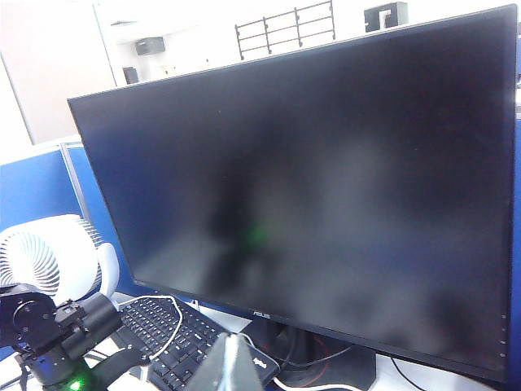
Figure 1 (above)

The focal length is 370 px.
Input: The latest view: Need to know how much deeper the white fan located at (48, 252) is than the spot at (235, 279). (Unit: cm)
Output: 11.2cm
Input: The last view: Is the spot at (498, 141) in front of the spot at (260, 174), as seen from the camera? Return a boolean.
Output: true
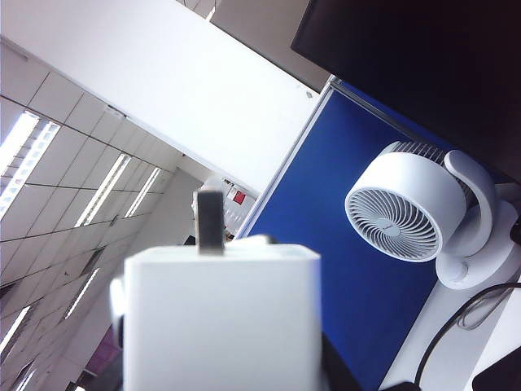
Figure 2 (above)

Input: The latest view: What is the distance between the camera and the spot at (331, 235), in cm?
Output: 74.5cm
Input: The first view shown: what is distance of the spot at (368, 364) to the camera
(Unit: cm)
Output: 51.9cm
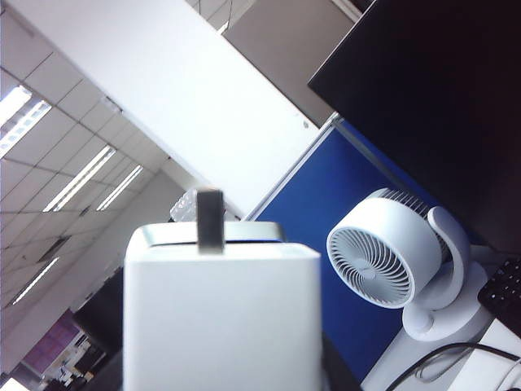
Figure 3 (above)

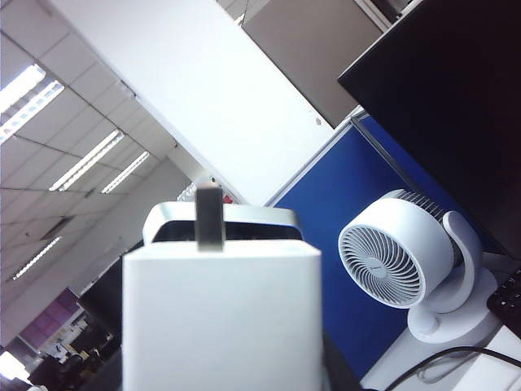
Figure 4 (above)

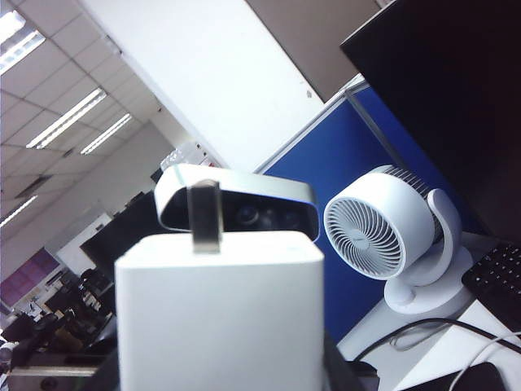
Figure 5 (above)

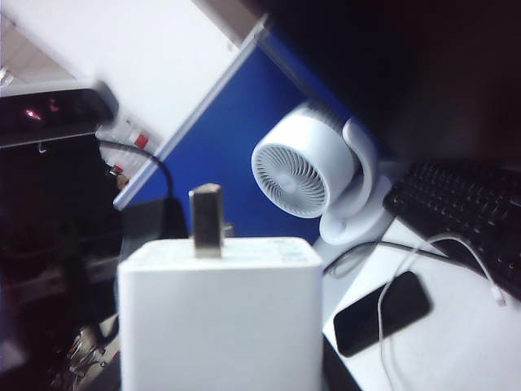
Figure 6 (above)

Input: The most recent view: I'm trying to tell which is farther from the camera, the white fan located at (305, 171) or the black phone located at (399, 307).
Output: the white fan
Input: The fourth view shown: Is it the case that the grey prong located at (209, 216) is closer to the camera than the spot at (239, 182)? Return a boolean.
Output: true
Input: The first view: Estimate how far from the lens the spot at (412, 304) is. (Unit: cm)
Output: 36.6cm
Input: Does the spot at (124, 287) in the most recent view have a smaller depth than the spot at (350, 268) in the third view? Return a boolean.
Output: true
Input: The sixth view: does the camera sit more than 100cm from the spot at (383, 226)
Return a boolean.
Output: false
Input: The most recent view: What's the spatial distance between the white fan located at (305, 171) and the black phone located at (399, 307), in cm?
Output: 27.5cm
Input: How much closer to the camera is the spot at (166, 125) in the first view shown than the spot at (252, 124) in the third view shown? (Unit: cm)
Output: 124.1cm
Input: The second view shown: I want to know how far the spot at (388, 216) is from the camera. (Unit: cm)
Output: 64.4cm
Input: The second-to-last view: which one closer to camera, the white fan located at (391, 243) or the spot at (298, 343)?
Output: the spot at (298, 343)
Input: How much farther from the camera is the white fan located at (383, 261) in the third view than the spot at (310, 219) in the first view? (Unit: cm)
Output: 25.0cm
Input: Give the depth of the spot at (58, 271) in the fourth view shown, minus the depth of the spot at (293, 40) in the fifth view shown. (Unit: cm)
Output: 219.4cm
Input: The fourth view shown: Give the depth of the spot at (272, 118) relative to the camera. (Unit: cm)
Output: 167.8cm
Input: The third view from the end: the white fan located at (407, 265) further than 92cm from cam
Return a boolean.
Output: false
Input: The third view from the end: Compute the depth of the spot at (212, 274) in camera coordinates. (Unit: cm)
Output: 8.0cm
